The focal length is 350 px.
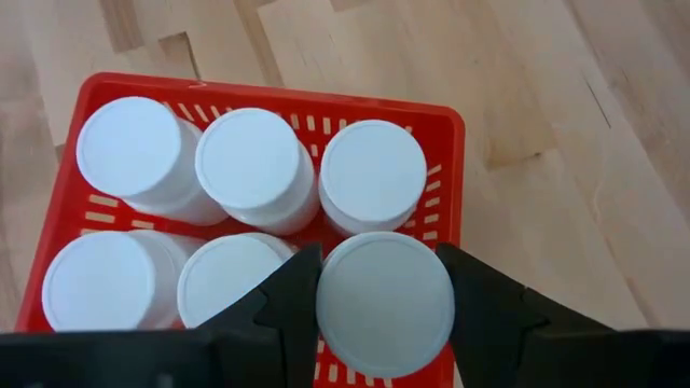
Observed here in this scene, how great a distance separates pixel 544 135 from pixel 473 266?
147 mm

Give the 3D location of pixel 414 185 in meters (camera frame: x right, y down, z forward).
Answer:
(0.022, -0.004, 0.115)

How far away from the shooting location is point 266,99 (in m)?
0.137

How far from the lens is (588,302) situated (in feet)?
0.590

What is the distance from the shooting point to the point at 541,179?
19.2cm

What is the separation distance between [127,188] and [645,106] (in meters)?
0.264

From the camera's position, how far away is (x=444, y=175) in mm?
137

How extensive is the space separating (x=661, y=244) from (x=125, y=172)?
25.5cm

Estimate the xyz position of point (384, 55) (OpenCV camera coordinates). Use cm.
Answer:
(2.1, -8.3, 20.5)

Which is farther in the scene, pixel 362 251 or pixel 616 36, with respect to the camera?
pixel 616 36

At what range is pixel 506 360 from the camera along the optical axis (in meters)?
0.066

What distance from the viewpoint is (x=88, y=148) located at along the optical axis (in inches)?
4.59

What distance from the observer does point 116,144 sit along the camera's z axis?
0.382ft

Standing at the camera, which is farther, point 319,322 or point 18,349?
point 319,322

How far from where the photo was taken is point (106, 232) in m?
0.111

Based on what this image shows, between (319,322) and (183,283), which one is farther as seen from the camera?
(183,283)

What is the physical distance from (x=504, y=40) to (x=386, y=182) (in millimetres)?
152
